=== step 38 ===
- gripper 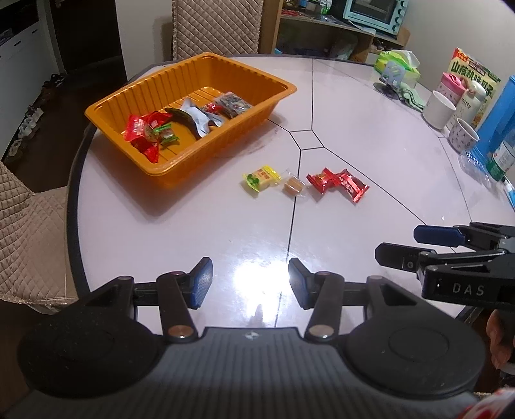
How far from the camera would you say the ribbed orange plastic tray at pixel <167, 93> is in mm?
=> ~386 millimetres
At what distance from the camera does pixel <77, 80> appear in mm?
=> ~1881 millimetres
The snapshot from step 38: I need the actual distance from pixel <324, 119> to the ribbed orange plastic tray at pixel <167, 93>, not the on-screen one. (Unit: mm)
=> ~299 millimetres
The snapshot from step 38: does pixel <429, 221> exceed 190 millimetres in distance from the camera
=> yes
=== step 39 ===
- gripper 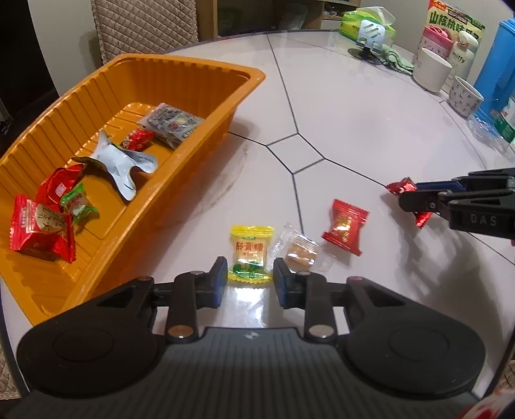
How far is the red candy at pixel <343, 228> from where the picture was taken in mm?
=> ~175 millimetres
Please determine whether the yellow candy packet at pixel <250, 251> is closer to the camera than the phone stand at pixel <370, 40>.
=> yes
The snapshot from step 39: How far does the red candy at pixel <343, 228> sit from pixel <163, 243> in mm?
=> ~143 millimetres
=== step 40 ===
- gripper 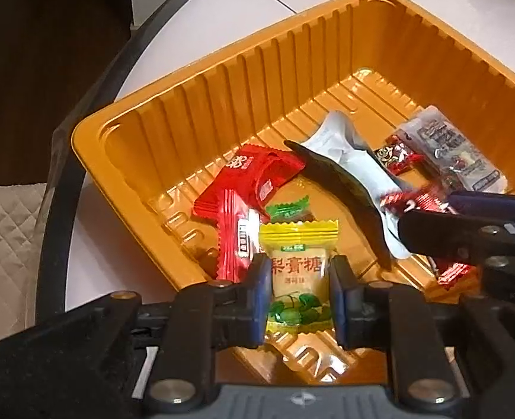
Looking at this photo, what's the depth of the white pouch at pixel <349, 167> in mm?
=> ~275 millimetres
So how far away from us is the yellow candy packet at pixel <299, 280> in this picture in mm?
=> ~158 millimetres
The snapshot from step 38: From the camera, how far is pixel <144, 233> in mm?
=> ~262 millimetres
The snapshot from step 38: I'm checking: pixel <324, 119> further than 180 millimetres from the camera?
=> yes
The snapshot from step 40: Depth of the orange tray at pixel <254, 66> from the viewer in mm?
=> ~276 millimetres
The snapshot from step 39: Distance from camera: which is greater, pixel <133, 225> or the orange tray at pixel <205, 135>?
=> the orange tray at pixel <205, 135>
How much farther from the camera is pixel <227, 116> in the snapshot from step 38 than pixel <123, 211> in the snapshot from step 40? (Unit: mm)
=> 190 millimetres
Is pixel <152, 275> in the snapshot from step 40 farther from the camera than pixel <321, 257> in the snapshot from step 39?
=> yes
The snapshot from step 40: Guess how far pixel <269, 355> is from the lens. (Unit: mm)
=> ~174 millimetres
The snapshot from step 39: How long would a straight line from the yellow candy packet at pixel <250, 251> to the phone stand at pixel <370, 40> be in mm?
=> ~527 millimetres
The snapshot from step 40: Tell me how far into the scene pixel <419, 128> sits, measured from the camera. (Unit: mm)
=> ~299 millimetres
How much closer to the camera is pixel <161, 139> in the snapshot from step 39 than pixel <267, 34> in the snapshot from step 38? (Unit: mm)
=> 710 millimetres
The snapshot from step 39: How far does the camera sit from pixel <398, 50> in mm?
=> ~573 millimetres
